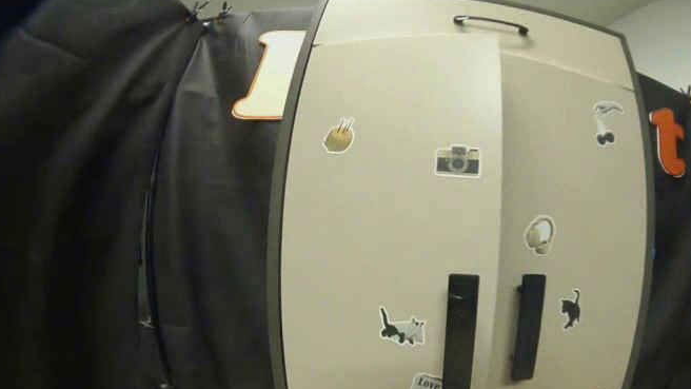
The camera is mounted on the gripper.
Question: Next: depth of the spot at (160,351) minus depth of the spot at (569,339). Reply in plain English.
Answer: 37.8 centimeters behind.

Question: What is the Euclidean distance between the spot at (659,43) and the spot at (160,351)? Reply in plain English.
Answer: Somewhere around 279.4 centimeters.

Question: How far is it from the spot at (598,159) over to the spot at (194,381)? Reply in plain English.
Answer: About 99.6 centimeters apart.

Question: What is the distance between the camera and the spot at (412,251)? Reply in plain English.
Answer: That's 34.4 centimeters.

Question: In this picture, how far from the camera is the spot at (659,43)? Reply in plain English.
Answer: It's about 116.5 centimeters away.

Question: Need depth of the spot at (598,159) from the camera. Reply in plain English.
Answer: Depth: 34.4 centimeters.

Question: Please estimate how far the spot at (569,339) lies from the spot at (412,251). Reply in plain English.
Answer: About 23.9 centimeters.

